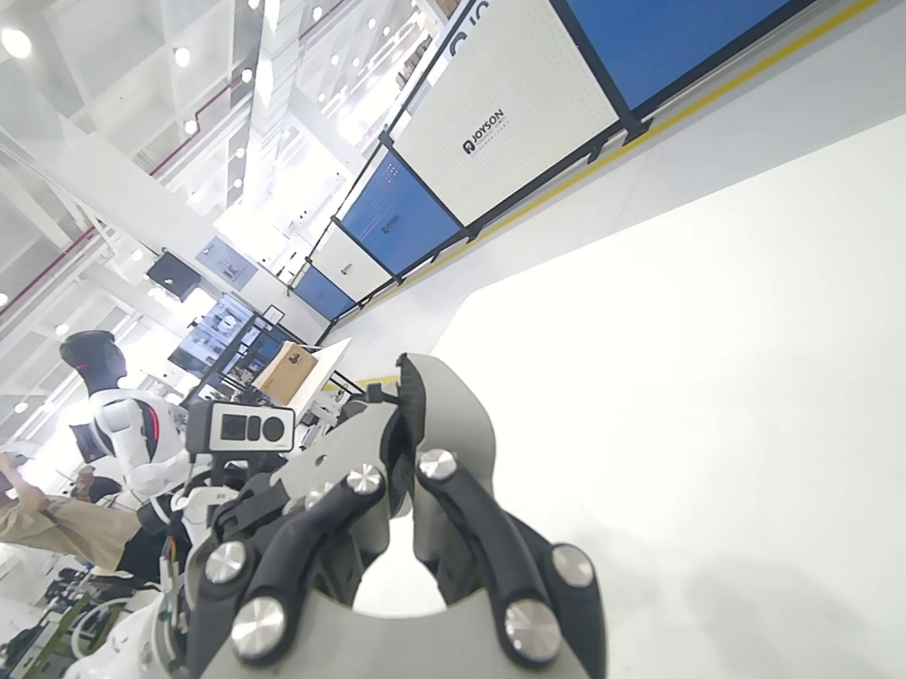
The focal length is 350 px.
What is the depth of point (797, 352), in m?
0.23
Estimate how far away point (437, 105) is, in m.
2.28
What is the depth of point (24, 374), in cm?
408.1
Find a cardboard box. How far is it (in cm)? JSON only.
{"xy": [282, 377], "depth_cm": 181.7}
